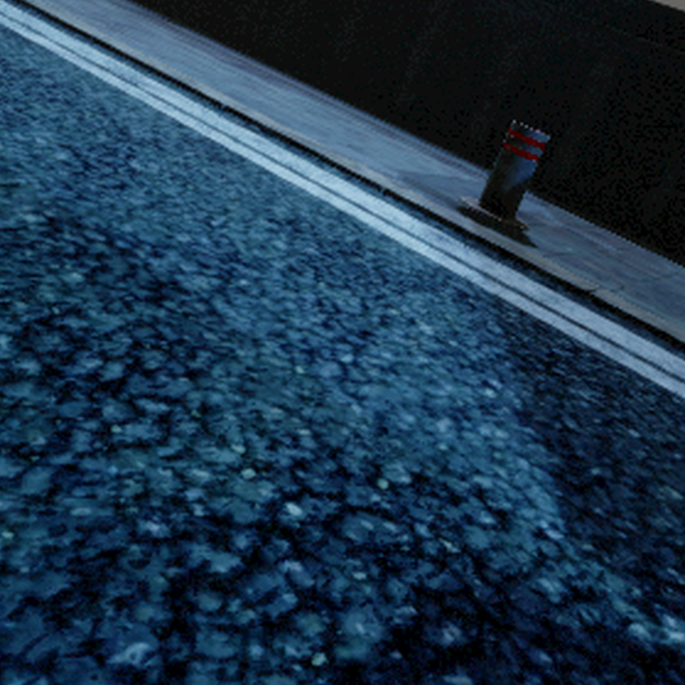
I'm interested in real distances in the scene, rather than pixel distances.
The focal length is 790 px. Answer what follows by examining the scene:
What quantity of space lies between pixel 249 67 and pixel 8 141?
5.40 meters

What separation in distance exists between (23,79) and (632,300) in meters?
3.06

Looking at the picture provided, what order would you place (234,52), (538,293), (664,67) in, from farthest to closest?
(234,52)
(664,67)
(538,293)

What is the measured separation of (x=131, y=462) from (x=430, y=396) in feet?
2.71

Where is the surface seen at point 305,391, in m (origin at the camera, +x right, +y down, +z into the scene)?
(-0.07, 0.09, 1.72)

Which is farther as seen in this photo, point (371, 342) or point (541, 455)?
point (371, 342)

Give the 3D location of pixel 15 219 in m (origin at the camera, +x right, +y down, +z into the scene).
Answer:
(-0.78, -0.31, 2.00)

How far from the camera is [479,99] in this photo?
7.22m

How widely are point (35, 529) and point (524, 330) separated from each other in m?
1.94

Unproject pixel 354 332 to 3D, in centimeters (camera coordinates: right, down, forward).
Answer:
(4, -4, 213)

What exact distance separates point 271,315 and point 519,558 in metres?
0.89

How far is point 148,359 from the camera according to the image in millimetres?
1609

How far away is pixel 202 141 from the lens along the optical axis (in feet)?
11.9

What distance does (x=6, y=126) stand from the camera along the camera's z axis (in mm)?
2684

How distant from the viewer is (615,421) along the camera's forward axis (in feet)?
7.34

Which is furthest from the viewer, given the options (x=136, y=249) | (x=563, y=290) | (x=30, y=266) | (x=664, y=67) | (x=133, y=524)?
(x=664, y=67)

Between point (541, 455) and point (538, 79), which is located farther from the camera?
point (538, 79)

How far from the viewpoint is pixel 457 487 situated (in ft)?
5.19

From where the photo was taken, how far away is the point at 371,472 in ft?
4.99

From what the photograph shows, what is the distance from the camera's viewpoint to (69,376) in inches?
57.4

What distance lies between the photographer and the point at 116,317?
67.7 inches

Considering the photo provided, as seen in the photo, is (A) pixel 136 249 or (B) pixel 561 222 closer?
(A) pixel 136 249

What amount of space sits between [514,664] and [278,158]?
3.12 metres
